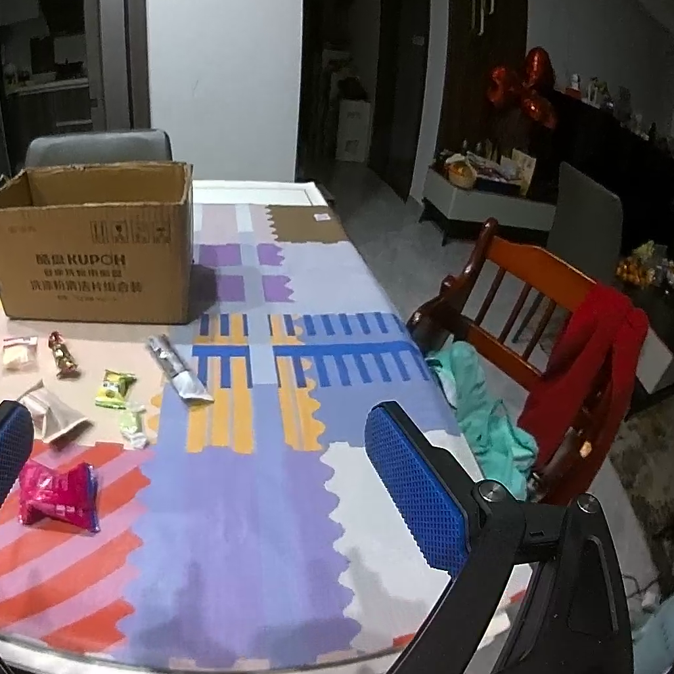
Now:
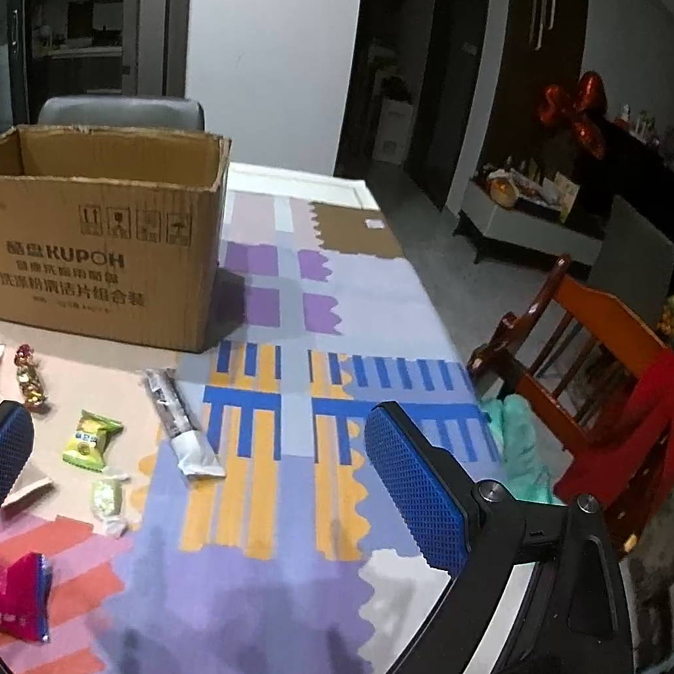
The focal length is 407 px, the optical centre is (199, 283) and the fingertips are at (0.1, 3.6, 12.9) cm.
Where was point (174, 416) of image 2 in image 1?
[172, 363]
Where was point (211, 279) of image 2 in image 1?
[188, 270]
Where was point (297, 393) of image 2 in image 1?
[261, 343]
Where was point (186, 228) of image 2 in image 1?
[166, 230]
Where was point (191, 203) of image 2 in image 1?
[168, 213]
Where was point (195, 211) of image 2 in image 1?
[171, 218]
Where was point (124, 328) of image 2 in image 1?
[128, 310]
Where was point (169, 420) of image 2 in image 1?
[169, 367]
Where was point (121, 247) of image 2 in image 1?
[122, 250]
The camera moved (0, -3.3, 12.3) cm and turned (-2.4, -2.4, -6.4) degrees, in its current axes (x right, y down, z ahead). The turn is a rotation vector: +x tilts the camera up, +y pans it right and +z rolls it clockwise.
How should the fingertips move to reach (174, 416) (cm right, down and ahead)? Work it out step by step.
In image 1: (172, 363)
Lens distortion: small
Corrected for the turn = (172, 363) rotated by (2.4, 2.4, 6.4) degrees = (181, 343)
Disparity in y = 343 - 416 = -73 px
Pixels from centre = 343 - 283 = 60 px
Depth = (focal length * move down - pixels from centre * move ahead) / disparity = (407 * (-3.3) - 60 * 12.3) / (-73) = (-1343.1 - 738) / (-73) = -2081.1 / (-73) = 28.5 cm
Right of the camera ~ -1.8 cm
Down from the camera ~ 9.7 cm
From the fingertips = (right, down, depth) - fingertips = (-1.8, 9.7, 28.5) - (0.1, 3.6, 12.9) = (-1.9, 6.1, 15.6) cm
Between the fingers? no
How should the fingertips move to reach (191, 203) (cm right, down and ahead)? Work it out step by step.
In image 1: (168, 213)
Lens distortion: too large to triangulate
Depth ~ 26.1 cm
Right of the camera = (x - centre x) * depth / focal length = (191 - 199) * 26.1 / 407 = -0.5 cm
Down from the camera = (y - centre y) * depth / focal length = (203 - 283) * 26.1 / 407 = -5.1 cm
From the fingertips = (right, down, depth) - fingertips = (-0.5, -5.1, 26.1) - (0.1, 3.6, 12.9) = (-0.6, -8.7, 13.2) cm
Between the fingers? no
